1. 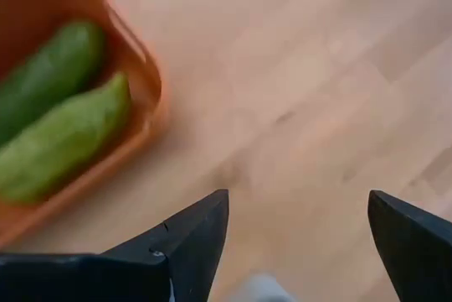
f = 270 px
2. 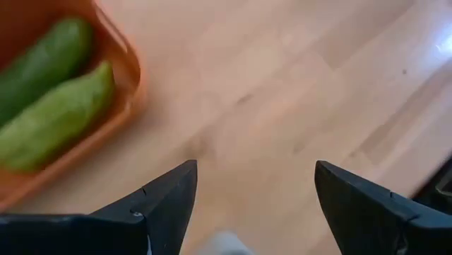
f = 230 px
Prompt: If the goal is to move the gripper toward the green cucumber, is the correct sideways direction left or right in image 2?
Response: left

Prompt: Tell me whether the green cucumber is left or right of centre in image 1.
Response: left

